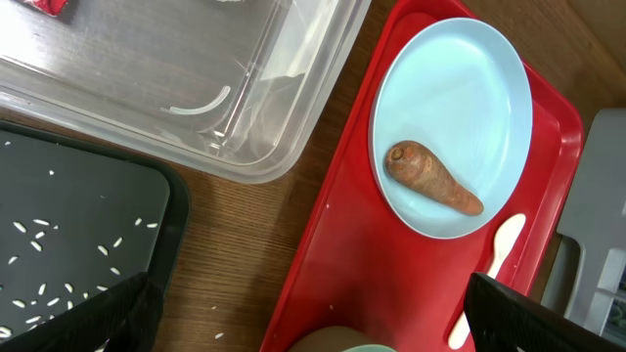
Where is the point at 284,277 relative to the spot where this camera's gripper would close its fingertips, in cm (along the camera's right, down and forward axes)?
(-2.1, 4.4, 15.0)

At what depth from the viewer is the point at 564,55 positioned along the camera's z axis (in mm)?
350

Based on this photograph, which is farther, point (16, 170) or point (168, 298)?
point (168, 298)

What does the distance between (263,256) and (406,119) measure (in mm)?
159

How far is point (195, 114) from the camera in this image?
20.0cm

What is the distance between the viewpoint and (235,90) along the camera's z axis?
8.18 inches

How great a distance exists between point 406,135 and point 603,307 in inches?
12.17

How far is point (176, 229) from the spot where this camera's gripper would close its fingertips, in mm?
142

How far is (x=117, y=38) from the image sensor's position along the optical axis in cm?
17.8

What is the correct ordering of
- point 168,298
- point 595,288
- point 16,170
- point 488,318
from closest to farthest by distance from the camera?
point 488,318 < point 16,170 < point 168,298 < point 595,288

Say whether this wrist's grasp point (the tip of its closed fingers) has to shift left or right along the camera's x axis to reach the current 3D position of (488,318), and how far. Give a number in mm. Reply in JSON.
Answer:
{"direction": "right", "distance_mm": 47}

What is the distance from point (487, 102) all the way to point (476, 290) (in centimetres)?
26.4

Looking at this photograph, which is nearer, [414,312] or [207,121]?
[207,121]

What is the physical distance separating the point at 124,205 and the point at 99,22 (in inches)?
4.12

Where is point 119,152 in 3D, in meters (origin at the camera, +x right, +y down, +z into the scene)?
(-0.114, -0.015, 0.186)

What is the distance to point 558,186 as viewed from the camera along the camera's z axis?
364mm

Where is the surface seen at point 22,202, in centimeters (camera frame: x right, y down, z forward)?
(-15.8, 1.4, 17.0)

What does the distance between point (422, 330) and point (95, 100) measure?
33.1 cm

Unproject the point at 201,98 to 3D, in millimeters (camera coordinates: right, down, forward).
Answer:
(-70, -50, 200)

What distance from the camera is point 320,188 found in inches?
9.76

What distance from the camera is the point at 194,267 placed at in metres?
0.216

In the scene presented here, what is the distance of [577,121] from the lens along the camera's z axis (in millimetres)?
356

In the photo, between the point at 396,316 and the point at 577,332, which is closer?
the point at 577,332

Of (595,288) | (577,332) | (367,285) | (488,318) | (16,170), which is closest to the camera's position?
(577,332)

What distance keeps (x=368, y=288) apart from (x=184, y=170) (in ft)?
0.596

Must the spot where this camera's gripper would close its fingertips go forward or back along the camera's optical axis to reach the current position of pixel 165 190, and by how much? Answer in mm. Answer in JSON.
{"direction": "forward", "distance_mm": 105}

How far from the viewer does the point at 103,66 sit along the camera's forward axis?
0.580 feet
